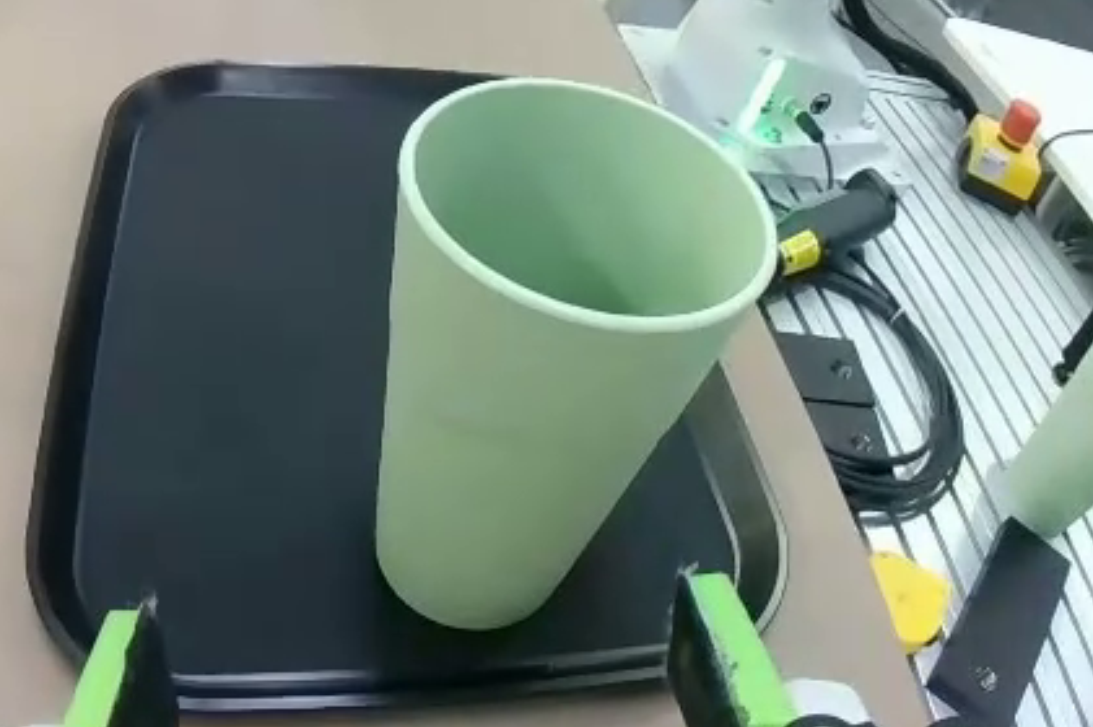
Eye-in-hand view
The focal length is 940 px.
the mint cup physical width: 7.6 cm
